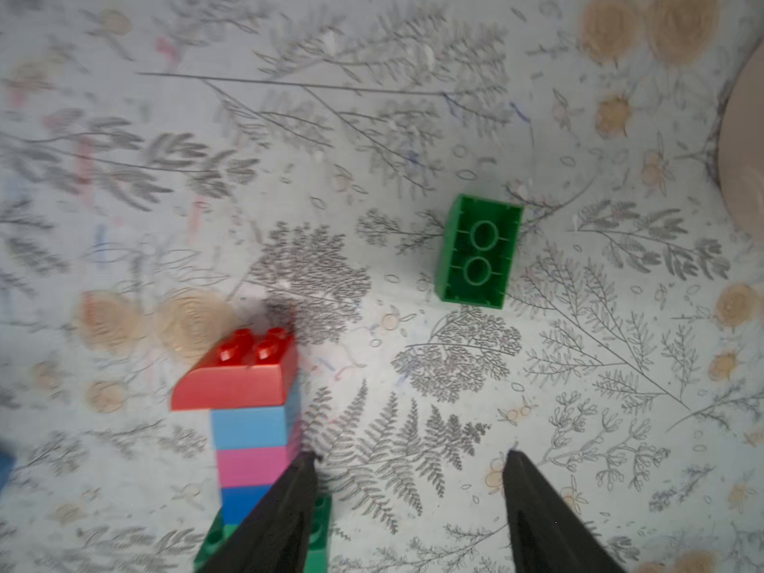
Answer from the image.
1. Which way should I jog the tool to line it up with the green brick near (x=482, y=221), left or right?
The answer is right.
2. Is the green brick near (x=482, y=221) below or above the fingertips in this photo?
The green brick near (x=482, y=221) appears above the fingertips in the photo.
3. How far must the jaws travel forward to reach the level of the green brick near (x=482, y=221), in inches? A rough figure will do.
Approximately 3 inches.
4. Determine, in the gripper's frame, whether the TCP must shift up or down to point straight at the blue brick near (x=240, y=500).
You'd move down.
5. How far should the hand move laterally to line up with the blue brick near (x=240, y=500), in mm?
That's 81 millimeters to the left.
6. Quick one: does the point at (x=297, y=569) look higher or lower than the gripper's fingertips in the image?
The point at (x=297, y=569) is lower in the image.
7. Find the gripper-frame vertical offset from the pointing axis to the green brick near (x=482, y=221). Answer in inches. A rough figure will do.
Shift 2 inches up.
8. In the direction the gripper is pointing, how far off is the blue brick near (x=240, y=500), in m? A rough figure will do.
I'd say 0.03 meters.
